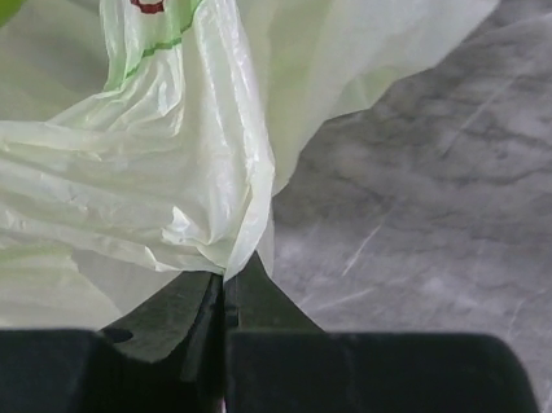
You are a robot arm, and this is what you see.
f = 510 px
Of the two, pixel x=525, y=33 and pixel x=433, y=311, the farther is pixel x=433, y=311.
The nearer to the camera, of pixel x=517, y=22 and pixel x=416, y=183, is pixel x=517, y=22.
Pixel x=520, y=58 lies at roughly 0.195 m from the camera.
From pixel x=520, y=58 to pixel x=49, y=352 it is 0.205 m.
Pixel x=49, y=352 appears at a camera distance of 0.033 m.
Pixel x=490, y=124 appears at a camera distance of 0.204 m.
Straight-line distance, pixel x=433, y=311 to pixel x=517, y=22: 0.124 m.
